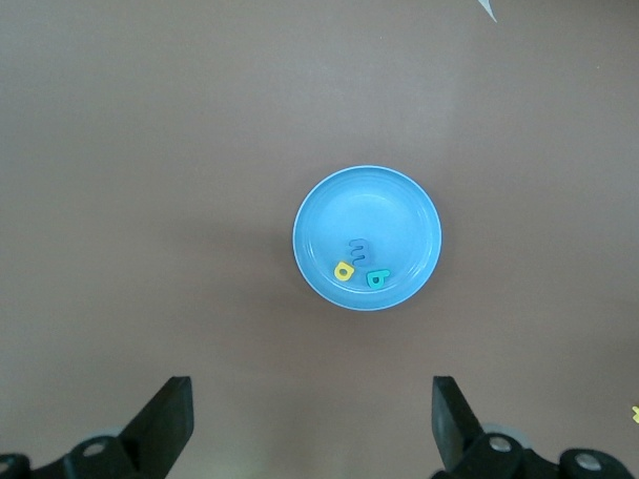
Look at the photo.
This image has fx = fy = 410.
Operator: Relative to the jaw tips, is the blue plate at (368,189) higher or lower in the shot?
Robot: higher
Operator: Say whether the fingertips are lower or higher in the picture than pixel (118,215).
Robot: lower
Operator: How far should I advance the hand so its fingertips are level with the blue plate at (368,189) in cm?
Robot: 39.2
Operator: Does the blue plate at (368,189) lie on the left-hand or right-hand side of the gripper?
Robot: right
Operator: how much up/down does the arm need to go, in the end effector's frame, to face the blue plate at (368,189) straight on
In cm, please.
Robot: 8.4 up
